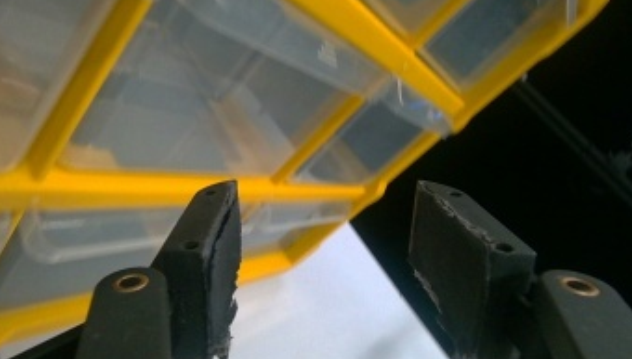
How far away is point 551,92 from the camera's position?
1.197m

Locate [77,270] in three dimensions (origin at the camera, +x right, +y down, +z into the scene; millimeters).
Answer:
(-114, 43, 184)

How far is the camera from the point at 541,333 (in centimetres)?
6.6

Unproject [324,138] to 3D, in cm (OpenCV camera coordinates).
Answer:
(0.4, -2.1, 20.7)

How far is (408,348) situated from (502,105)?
0.985m

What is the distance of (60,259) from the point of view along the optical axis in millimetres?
132

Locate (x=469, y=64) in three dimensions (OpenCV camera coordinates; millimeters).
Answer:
(93, -70, 253)

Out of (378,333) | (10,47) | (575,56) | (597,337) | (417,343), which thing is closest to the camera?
(597,337)

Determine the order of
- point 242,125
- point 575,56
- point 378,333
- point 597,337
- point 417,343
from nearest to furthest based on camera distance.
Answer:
point 597,337, point 242,125, point 378,333, point 417,343, point 575,56

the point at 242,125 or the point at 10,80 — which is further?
the point at 242,125

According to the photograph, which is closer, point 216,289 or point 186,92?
point 216,289

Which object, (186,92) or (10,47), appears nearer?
(10,47)

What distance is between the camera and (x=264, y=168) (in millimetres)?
207

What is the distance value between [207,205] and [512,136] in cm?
127.7

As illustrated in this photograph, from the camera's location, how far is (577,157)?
3.725 ft

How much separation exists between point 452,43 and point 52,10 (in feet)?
0.627

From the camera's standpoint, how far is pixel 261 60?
14.0cm

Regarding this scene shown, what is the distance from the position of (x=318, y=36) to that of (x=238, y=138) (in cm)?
5.8

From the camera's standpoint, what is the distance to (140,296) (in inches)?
2.39

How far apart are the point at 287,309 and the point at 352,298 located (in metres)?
0.107

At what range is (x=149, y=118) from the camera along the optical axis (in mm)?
132

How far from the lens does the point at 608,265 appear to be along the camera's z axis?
110.1 cm

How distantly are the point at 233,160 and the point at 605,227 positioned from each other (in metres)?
1.230
